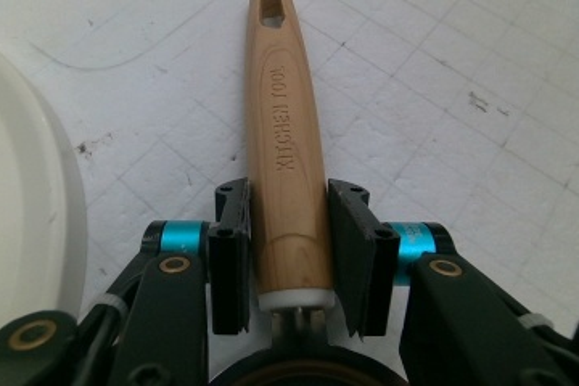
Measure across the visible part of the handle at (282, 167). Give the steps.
Real span: about 2.1 cm
Edge pixels: (247, 170), (324, 164)
Apparent span = sqrt((324 - 247)^2 + (170 - 164)^2) = 77 px
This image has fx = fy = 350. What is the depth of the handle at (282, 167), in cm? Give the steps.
Distance = focal length * real span / apparent span = 350 * 2.1 / 77 = 9.5 cm
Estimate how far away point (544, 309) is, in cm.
10.6
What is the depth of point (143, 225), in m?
0.112
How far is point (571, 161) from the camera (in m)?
0.125
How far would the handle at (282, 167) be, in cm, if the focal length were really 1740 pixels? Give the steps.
Distance = focal length * real span / apparent span = 1740 * 2.1 / 77 = 47.5 cm
